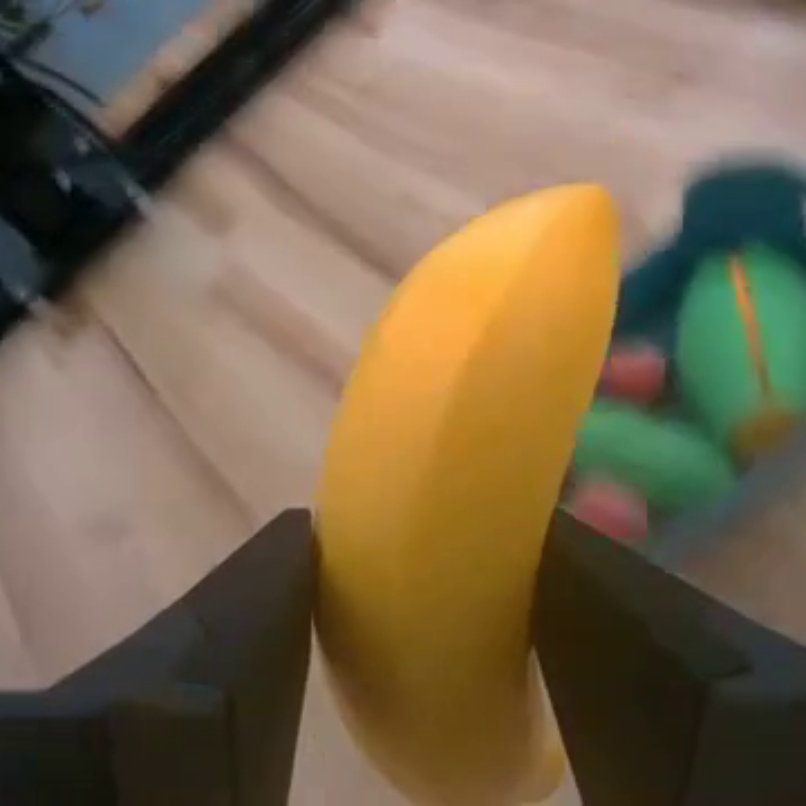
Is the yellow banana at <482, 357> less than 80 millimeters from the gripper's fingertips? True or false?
true
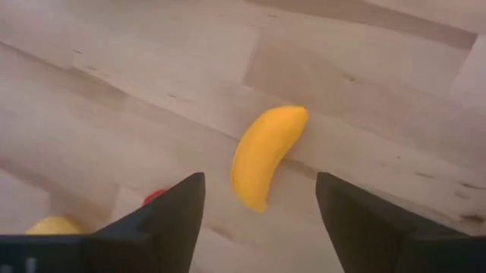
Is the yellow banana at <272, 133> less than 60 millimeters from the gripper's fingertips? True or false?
false
